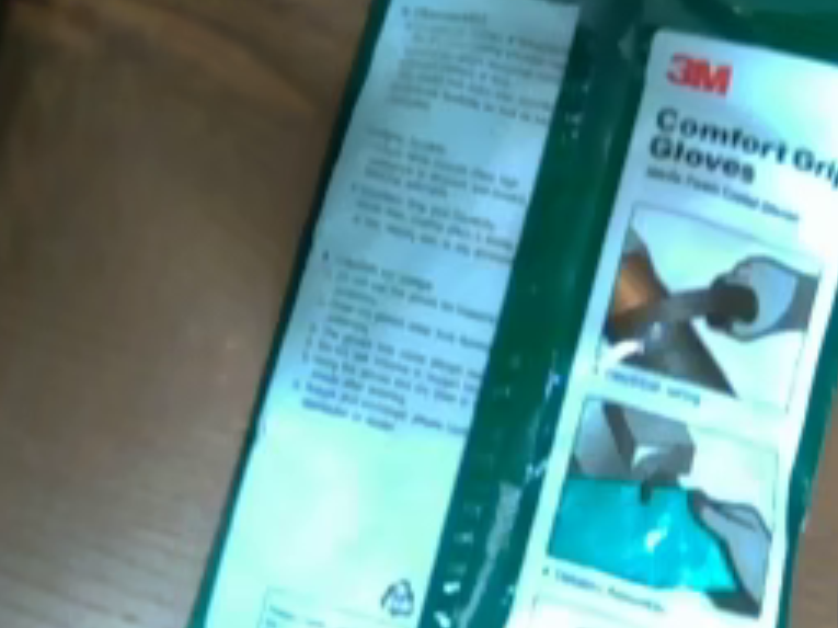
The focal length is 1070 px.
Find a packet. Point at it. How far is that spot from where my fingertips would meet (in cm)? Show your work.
Where the fingertips would meet: pixel (382, 558), depth: about 9.5 cm
Packet: pixel (497, 583), depth: about 24.5 cm
Forward = object depth - fingertip depth = 24.5 - 9.5 = 15.0 cm
Right of the fingertips: about 2.5 cm
Down from the fingertips: about 5.9 cm
Total distance = sqrt(forward^2 + right^2 + down^2) = sqrt(15.0^2 + 2.5^2 + 5.9^2) = 16.3 cm
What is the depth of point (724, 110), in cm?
26.5
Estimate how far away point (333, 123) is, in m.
0.283
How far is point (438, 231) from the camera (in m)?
0.265
